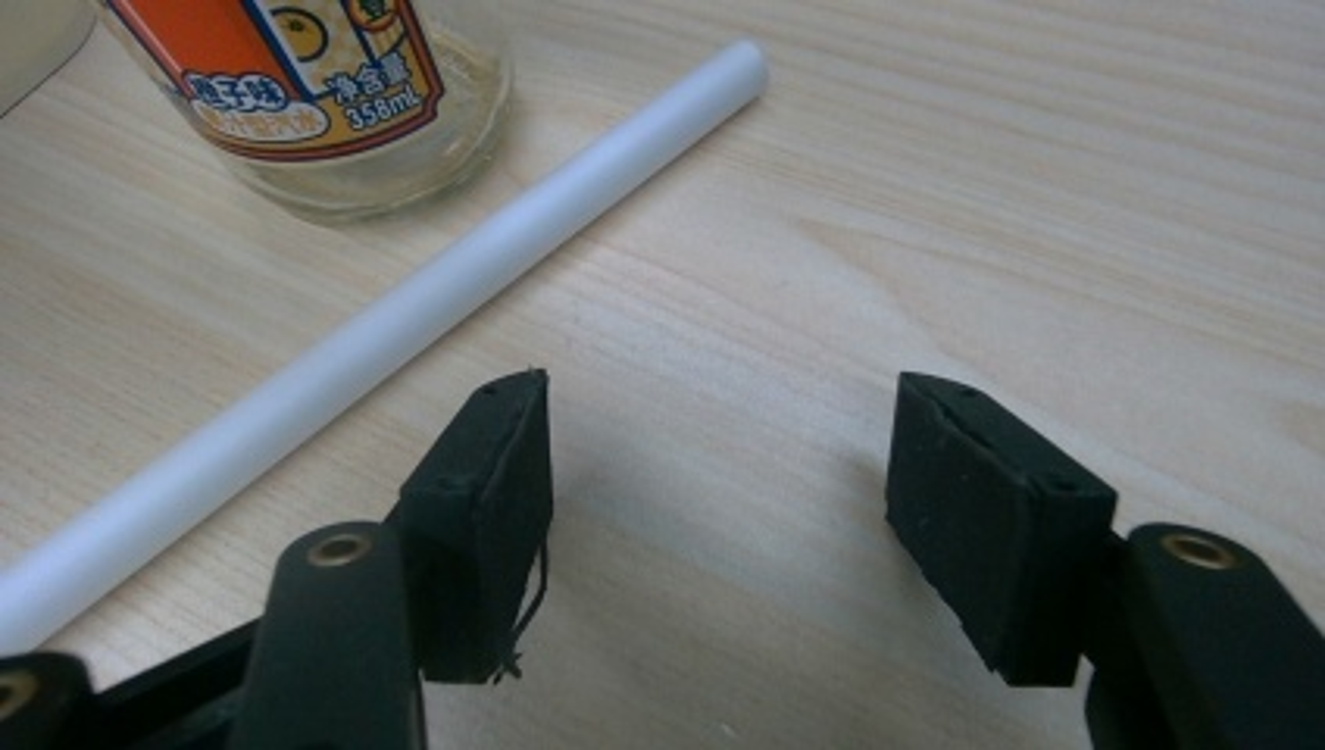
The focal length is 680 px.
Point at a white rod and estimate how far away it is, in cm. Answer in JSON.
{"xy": [60, 576], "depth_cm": 10.0}
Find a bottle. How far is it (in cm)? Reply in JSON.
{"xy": [342, 95], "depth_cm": 10.8}
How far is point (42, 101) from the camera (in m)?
0.16
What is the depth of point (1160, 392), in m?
0.12
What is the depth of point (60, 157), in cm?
15.2
